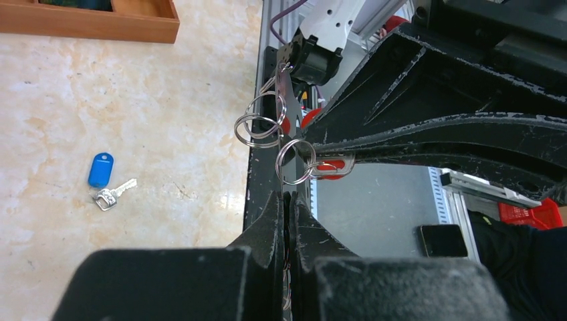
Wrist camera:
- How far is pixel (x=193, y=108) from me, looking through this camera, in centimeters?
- The depth is 46.2 centimeters.
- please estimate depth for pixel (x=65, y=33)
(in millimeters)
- About 397 millimeters from the camera.
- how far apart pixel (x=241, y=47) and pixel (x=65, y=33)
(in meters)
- Best guess: 0.280 meters.
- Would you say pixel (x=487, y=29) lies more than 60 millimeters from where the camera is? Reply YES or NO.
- YES
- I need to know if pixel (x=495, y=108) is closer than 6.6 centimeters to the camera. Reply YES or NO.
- NO
